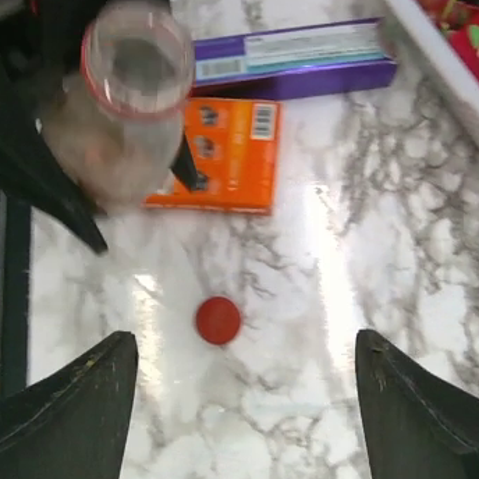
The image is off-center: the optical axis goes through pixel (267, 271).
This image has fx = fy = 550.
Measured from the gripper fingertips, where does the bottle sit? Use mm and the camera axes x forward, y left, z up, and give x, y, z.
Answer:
(53, 51, 75)
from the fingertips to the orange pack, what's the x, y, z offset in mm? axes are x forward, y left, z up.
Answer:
(336, 26, 142)
